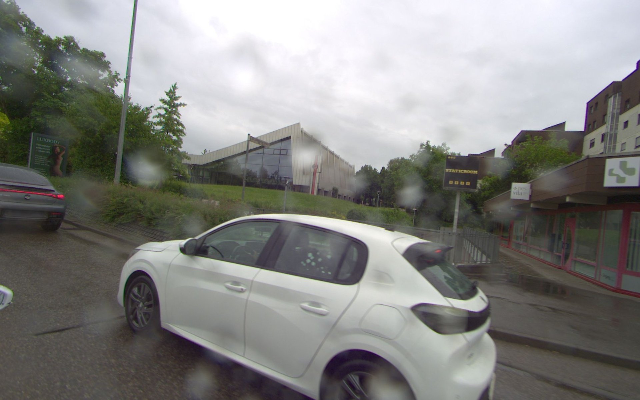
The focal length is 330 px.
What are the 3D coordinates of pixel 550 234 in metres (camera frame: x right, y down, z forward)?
(12.19, 1.32, 17.53)

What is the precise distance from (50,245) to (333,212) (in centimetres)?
3686

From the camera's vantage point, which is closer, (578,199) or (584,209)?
(578,199)

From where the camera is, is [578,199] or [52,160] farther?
[52,160]

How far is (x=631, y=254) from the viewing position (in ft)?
33.2

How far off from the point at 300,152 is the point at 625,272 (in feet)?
187

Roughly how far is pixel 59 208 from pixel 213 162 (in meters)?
65.6

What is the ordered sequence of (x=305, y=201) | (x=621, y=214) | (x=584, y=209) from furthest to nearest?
(x=305, y=201), (x=584, y=209), (x=621, y=214)

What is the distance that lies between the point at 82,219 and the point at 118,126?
5963mm

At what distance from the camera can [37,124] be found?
55.2 feet

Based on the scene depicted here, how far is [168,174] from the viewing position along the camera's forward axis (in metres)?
30.1

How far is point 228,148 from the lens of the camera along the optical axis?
226ft

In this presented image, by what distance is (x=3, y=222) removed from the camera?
680 centimetres

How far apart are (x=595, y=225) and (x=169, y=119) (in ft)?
101

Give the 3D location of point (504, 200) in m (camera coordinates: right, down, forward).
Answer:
(13.56, -0.57, 24.40)

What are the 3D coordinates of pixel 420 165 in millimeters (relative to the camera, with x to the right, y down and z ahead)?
(12982, -5522, 43006)

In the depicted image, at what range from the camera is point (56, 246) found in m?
6.95

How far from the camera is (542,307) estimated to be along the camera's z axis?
684 centimetres

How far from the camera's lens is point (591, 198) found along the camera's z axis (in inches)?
455

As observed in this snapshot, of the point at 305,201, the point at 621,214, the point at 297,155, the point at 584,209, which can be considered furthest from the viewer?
the point at 297,155

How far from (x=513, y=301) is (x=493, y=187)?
108 ft

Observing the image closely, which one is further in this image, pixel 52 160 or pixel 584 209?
pixel 52 160

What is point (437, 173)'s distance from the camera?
41.9m
